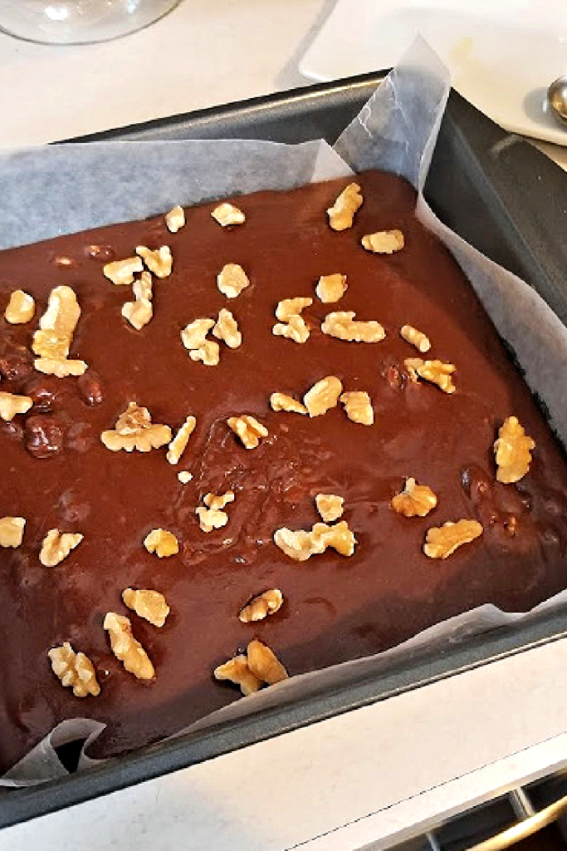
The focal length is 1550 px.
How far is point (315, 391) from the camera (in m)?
0.570
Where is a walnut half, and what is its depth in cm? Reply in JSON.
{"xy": [128, 646], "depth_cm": 51.3}
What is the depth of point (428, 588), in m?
0.531
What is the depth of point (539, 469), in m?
0.561
